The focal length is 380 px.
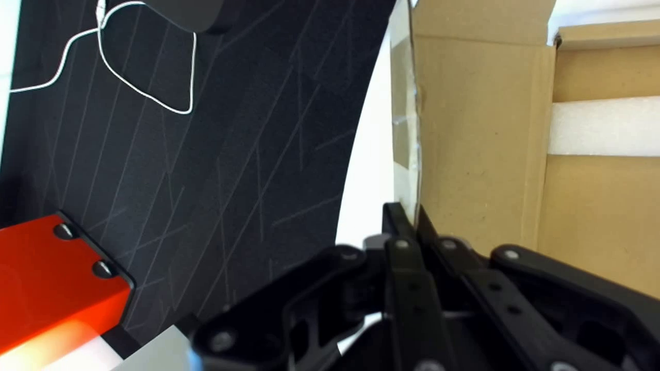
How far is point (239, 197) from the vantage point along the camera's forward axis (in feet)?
4.43

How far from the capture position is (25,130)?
178.2cm

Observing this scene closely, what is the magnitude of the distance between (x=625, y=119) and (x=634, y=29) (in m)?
0.06

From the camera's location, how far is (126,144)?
4.992 feet

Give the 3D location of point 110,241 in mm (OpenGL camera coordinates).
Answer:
(-1008, -248, -1714)

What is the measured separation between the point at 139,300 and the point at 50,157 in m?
0.78

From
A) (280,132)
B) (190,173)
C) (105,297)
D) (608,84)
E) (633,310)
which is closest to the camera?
(633,310)

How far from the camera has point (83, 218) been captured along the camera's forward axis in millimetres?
1757

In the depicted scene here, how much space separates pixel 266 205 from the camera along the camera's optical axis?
1.31m

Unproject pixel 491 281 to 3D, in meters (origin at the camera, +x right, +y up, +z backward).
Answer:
(0.042, -0.025, -0.100)

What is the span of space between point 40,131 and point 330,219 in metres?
1.48

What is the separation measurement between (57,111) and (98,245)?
0.62 m

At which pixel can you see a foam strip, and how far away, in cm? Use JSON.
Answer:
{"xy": [608, 126], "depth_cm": 25.8}

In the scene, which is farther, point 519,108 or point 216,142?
point 216,142

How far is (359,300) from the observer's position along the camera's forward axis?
0.12 m

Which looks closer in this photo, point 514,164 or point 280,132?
point 514,164

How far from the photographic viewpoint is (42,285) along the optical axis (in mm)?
1518

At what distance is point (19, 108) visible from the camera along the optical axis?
170.4 centimetres
